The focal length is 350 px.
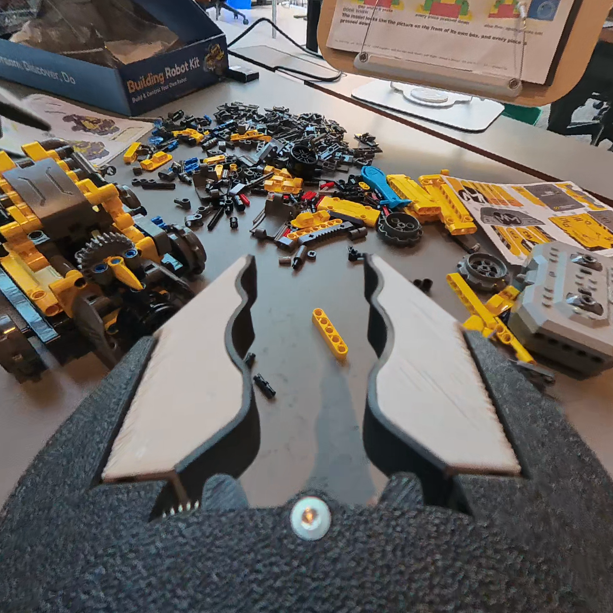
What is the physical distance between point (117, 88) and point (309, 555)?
0.54 m

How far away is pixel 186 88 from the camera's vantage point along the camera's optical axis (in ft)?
1.69

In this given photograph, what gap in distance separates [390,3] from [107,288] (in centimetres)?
50.4

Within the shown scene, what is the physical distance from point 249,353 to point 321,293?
2.93 inches

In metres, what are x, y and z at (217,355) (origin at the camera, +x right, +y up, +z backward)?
(-0.022, -0.012, -0.087)

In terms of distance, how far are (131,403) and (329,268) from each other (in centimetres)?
21.9

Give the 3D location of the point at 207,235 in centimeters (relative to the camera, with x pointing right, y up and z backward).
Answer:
(-8.4, 6.1, -29.9)

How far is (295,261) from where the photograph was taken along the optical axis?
27.4 centimetres

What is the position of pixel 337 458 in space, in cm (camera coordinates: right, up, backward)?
(1.6, -7.7, -18.3)

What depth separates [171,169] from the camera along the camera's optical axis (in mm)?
361

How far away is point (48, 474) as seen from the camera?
63mm

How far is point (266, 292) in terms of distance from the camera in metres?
0.26

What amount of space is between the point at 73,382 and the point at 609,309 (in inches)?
12.79

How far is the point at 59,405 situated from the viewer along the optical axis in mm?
193

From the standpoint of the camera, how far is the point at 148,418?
0.236 feet

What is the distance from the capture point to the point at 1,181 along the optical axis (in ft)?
0.57

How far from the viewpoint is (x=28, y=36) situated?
460 millimetres
